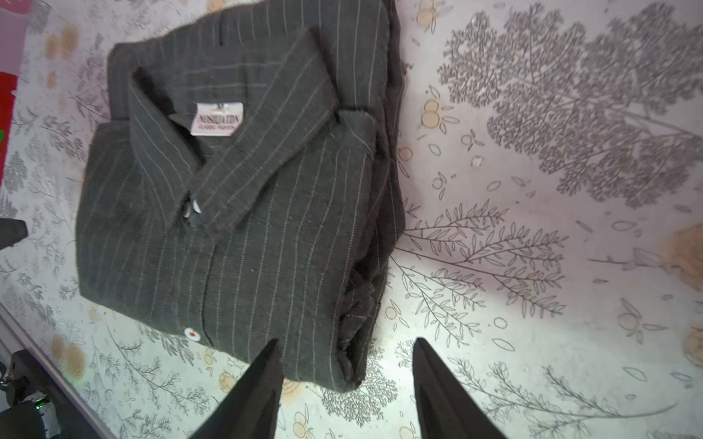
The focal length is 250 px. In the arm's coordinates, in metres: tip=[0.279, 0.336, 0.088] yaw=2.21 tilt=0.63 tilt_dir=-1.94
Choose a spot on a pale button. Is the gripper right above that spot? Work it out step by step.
Pale button: at (192, 333)
Going straight down, the gripper lands at: (381, 306)
Gap right in the picture ~ -0.123 m
Gap up in the picture ~ -0.021 m
Picture right, in the arm's axes = (cos(yaw), sin(yaw)) = (cos(2.21), sin(2.21)) = (-0.597, 0.803)
Picture up, in the arm's axes = (-sin(yaw), cos(yaw)) = (-0.803, -0.597)
Move = gap right * picture right + gap up * picture up = -0.123 * (-0.597, 0.803) + (-0.021) * (-0.803, -0.597) = (0.090, -0.086) m
New position = tip + move = (0.279, 0.336) + (0.090, -0.086) = (0.369, 0.250) m
Distance to move = sqrt(0.090**2 + (-0.086)**2) = 0.124 m
Lined up (within 0.02 m)? 0.124 >= 0.02, so no
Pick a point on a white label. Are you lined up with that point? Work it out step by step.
White label: at (217, 118)
Going straight down, the gripper lands at: (381, 306)
Gap right in the picture ~ -0.100 m
Gap up in the picture ~ 0.113 m
Picture right, in the arm's axes = (cos(yaw), sin(yaw)) = (cos(2.21), sin(2.21)) = (-0.597, 0.803)
Picture up, in the arm's axes = (-sin(yaw), cos(yaw)) = (-0.803, -0.597)
Move = gap right * picture right + gap up * picture up = -0.100 * (-0.597, 0.803) + 0.113 * (-0.803, -0.597) = (-0.031, -0.148) m
New position = tip + move = (0.279, 0.336) + (-0.031, -0.148) = (0.248, 0.188) m
Distance to move = sqrt((-0.031)**2 + (-0.148)**2) = 0.151 m
Lined up (within 0.02 m)? 0.151 >= 0.02, so no
